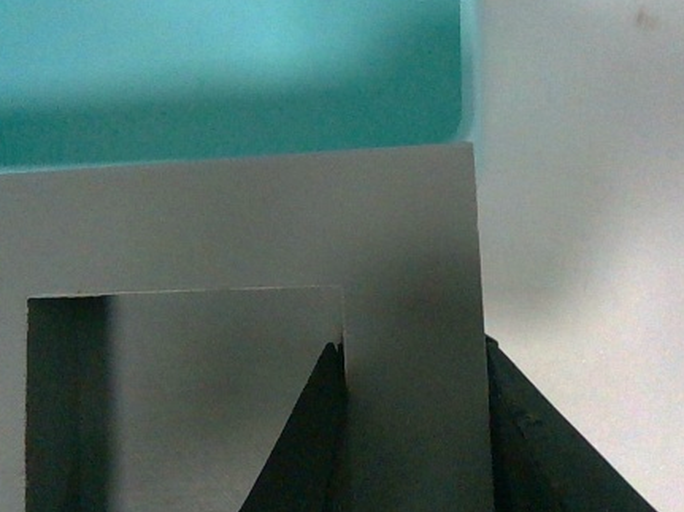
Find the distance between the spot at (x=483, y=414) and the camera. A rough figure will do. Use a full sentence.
The distance between the lens and the spot at (x=483, y=414) is 88 mm.
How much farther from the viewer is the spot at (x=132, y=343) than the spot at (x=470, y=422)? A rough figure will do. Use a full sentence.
How much farther the spot at (x=132, y=343) is than the spot at (x=470, y=422) from the camera: 20 mm.
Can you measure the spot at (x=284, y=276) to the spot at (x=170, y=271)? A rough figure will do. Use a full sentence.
The direct distance between the spot at (x=284, y=276) and the spot at (x=170, y=271) works out to 17 mm.
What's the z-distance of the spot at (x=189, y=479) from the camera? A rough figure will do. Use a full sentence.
The z-distance from the camera to the spot at (x=189, y=479) is 107 mm.
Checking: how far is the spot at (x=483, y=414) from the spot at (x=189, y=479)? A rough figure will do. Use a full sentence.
The straight-line distance between the spot at (x=483, y=414) and the spot at (x=189, y=479) is 51 mm.
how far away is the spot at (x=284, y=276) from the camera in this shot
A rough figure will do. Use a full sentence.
The estimated depth of the spot at (x=284, y=276) from the camera is 91 mm.
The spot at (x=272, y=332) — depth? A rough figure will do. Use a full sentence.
Along the camera's viewing axis, the spot at (x=272, y=332) is 105 mm out.
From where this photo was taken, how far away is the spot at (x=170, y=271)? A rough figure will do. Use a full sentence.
From where the picture was taken, the spot at (x=170, y=271) is about 92 mm away.
